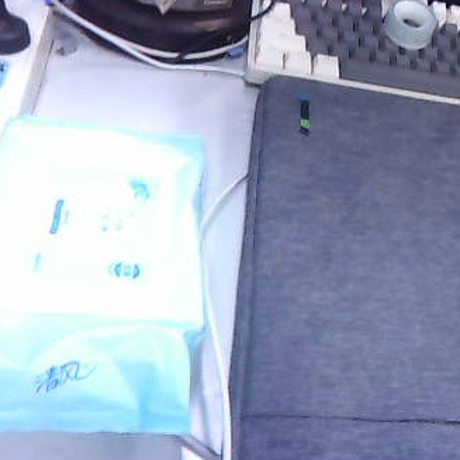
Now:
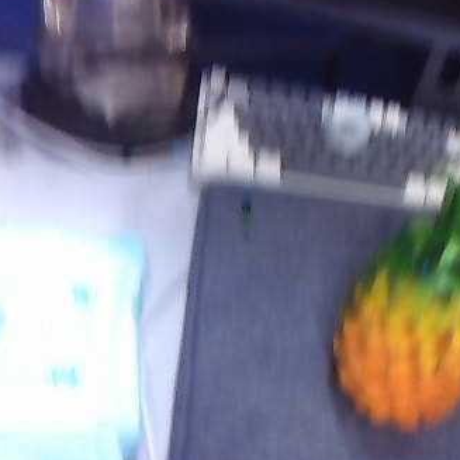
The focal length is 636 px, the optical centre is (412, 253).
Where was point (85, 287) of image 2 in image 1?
[144, 185]
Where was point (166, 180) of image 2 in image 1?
[223, 78]
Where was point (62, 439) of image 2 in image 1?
[128, 332]
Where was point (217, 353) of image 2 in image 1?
[278, 255]
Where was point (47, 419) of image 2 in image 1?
[113, 313]
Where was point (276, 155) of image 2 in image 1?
[334, 54]
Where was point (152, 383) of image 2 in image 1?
[214, 283]
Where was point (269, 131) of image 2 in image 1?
[326, 27]
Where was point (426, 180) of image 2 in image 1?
out of view
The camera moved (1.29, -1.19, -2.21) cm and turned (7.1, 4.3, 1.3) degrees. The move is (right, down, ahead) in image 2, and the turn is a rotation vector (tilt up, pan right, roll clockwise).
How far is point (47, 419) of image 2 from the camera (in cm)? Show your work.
In image 1: (113, 313)
Lens distortion: small
Corrected for the turn = (113, 313) rotated by (-7.1, -4.3, -1.3) degrees = (48, 406)
Shift in y = 406 - 419 = -13 px
Pixels from centre = 406 - 253 = 153 px
Depth = (focal length · move down - pixels from centre · move ahead) / shift = (636 · (-1.19) - 153 · (-2.21)) / (-13) = (-756.84 - (-338.13)) / (-13) = -418.71 / (-13) = 32.2 cm
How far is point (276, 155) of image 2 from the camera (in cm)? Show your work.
In image 1: (334, 54)
Lens distortion: small
Corrected for the turn = (334, 54) rotated by (-7.1, -4.3, -1.3) degrees = (285, 138)
Shift in y = 138 - 155 = -17 px
Pixels from centre = 138 - 253 = -115 px
Depth = (focal length · move down - pixels from centre · move ahead) / shift = (636 · (-1.19) - (-115) · (-2.21)) / (-17) = (-756.84 - 254.15) / (-17) = -1010.99 / (-17) = 59.5 cm
